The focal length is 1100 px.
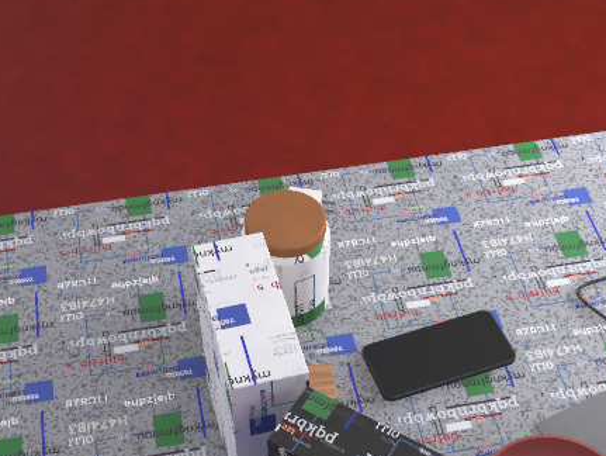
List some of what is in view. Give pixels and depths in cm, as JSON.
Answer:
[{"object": "box", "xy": [246, 356], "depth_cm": 86.2}]

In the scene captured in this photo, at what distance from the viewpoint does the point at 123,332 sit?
44.86 inches

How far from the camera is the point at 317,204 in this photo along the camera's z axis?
1.089m

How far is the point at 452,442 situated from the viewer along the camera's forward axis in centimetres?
104.9

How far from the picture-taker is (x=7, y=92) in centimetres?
249.1

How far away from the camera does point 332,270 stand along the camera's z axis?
1.196 meters

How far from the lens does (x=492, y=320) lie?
3.737ft

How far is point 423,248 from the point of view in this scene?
1.217 m
